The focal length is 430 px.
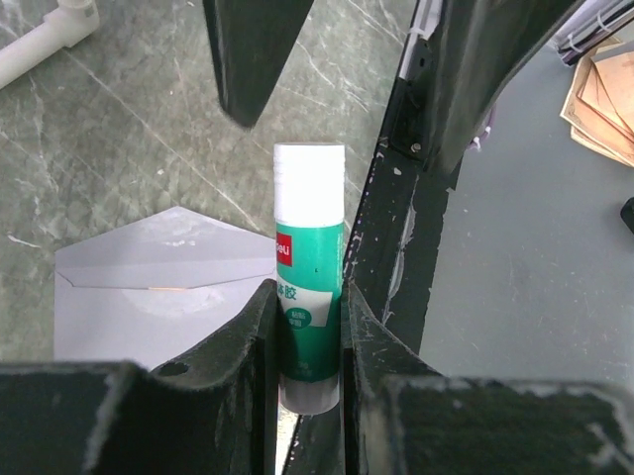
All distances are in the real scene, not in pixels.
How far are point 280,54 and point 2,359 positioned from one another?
0.385m

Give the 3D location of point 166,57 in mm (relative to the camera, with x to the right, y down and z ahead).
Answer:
(-173, -208, 500)

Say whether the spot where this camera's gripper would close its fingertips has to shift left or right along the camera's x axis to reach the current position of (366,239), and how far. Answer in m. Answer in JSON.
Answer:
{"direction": "right", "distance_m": 0.061}

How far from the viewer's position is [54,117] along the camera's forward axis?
1.450ft

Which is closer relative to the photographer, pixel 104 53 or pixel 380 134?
pixel 104 53

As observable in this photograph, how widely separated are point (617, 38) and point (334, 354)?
1.007 m

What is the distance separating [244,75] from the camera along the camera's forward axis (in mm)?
133

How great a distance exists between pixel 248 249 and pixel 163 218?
9.1 cm

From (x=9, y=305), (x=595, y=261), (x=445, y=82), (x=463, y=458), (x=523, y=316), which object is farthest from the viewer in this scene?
(x=595, y=261)

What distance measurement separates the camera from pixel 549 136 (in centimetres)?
68.0

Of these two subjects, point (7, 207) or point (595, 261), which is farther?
point (595, 261)

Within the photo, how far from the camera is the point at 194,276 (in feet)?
1.446

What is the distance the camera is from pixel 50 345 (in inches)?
15.29

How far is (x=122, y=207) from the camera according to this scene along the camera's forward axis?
440 millimetres

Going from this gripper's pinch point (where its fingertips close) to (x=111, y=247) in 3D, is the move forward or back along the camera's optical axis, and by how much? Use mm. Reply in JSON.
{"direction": "forward", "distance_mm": 270}

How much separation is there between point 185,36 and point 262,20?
44.3cm

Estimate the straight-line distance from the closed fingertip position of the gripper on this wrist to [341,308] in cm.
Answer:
3.2

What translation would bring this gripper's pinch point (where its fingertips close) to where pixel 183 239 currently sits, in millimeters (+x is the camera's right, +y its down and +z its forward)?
(-132, -16, 281)

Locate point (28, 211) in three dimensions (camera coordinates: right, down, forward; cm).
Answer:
(-27.3, -2.5, 41.1)

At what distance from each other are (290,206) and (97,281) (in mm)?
362

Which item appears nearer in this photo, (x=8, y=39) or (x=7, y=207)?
(x=7, y=207)

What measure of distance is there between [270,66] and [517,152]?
60.4 cm

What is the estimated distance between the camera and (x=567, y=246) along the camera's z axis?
628mm

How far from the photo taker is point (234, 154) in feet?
1.626

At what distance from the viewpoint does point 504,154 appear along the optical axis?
2.082 feet

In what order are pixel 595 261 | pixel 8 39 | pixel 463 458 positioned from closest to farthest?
pixel 463 458, pixel 8 39, pixel 595 261

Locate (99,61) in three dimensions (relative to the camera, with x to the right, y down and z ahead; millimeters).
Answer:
(-237, -192, 473)
